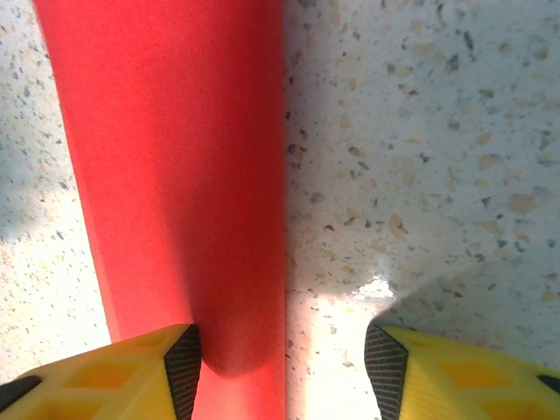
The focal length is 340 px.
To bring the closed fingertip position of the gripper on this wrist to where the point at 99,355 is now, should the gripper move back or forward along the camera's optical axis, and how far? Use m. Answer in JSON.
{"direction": "back", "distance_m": 0.022}

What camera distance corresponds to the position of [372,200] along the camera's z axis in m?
0.08

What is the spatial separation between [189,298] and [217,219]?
0.03 m

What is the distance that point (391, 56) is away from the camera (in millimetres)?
67

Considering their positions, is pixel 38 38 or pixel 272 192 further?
pixel 38 38

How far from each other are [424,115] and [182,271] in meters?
0.07

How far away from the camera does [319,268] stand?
0.09 meters

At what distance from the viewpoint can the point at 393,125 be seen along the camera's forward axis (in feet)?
0.23

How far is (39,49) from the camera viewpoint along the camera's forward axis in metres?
0.11

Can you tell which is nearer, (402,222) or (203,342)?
(402,222)

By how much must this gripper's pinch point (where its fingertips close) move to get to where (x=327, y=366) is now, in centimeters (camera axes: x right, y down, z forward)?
(1.3, 1.1, 1.0)

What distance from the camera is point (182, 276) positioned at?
96mm

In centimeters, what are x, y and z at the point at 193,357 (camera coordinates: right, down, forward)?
(-2.3, 3.7, 8.8)

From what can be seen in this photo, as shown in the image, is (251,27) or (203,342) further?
(203,342)

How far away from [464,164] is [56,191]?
144 millimetres

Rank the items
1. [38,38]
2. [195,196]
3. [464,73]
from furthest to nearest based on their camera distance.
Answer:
1. [38,38]
2. [195,196]
3. [464,73]

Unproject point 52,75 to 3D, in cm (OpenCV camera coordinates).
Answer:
(-7.7, -4.6, 11.4)

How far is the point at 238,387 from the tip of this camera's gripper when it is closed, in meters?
0.03

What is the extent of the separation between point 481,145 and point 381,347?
0.173 feet

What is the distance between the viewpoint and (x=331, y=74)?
73mm

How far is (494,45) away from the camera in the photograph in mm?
59

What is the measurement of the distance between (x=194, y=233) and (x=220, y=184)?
0.64 inches

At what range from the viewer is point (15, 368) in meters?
0.23

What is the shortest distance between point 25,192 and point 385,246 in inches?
6.00

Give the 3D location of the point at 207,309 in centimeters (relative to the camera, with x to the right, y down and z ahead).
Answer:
(-2.0, 2.7, 9.5)

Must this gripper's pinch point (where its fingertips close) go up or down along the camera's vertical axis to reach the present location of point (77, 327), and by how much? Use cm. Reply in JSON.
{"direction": "down", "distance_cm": 2.2}

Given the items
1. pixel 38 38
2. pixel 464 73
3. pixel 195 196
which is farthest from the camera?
pixel 38 38
